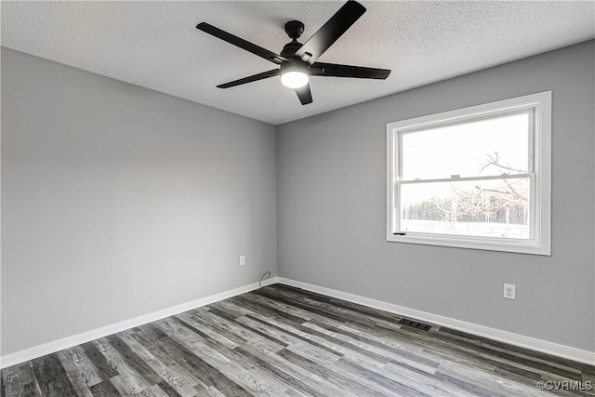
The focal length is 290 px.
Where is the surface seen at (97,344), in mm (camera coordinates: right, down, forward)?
(-1812, 1320, 2641)

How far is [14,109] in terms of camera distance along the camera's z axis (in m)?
2.35

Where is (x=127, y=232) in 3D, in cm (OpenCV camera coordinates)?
(-174, 35, 299)

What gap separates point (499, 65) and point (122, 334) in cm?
434

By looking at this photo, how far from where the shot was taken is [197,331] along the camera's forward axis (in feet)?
9.48

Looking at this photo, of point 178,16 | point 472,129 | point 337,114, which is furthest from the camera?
point 337,114

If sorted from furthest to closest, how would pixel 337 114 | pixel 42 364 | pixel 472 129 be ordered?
1. pixel 337 114
2. pixel 472 129
3. pixel 42 364

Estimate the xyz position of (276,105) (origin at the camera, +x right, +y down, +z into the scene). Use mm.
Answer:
(-265, -1179, 3701)

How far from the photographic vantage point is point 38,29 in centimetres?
210

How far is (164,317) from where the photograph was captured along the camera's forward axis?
127 inches

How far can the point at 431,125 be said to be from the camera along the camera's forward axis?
314 centimetres

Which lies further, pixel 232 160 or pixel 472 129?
pixel 232 160

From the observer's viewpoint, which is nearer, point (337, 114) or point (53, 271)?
point (53, 271)

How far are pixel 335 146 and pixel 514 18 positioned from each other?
2202 millimetres

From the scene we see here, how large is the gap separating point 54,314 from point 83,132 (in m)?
1.64

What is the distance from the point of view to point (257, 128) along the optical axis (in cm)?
436

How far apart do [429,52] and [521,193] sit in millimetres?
1499

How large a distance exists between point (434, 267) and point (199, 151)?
9.84 ft

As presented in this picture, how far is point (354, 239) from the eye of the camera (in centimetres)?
370

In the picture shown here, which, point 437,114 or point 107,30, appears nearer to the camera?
point 107,30

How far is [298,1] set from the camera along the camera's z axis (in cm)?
182

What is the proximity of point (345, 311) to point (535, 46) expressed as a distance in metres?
3.03

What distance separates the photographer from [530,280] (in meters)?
2.51
